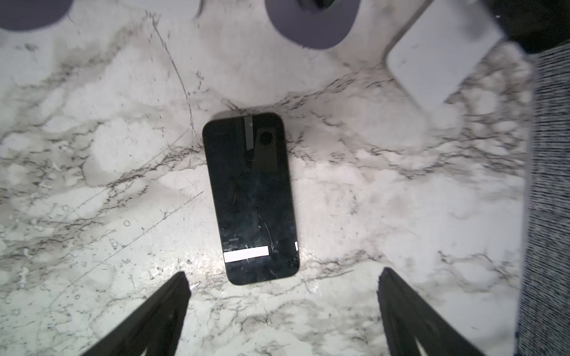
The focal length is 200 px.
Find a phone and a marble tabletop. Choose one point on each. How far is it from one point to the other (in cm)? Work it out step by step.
Phone: at (251, 197), depth ≈ 17.9 cm
Marble tabletop: at (92, 154), depth ≈ 17.4 cm
Difference in the image plane ≈ 14.2 cm
Depth difference = 17.9 - 17.4 = 0.5 cm
Distance = √(difference in the image plane² + depth difference²) = √(14.2² + 0.5²) = 14.2 cm
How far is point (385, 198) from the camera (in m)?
0.20
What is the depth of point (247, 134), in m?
0.17
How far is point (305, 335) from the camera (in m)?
0.21
